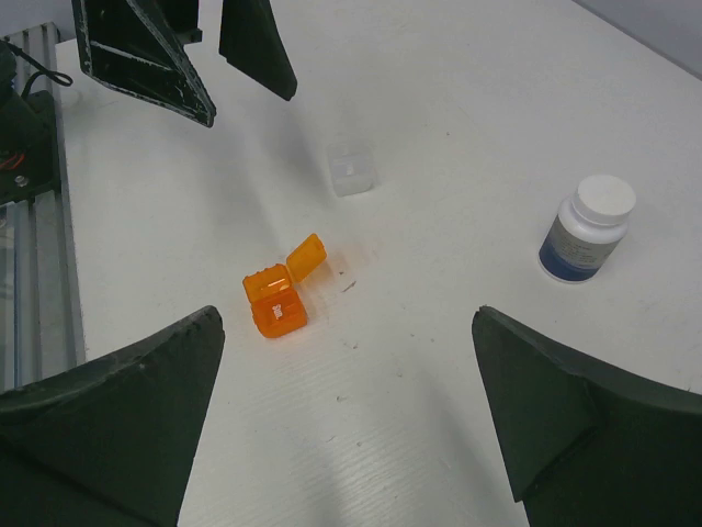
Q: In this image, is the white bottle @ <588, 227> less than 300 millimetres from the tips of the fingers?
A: Yes
